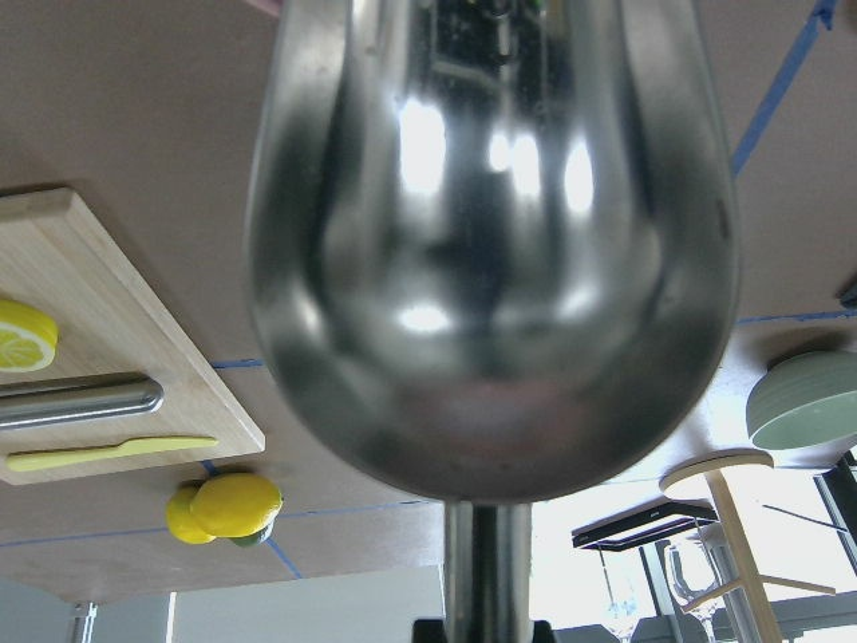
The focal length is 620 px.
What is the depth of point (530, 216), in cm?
9.0
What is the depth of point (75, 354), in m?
0.403
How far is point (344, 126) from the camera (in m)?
0.092
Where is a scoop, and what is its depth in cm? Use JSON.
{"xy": [492, 244], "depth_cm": 9.0}
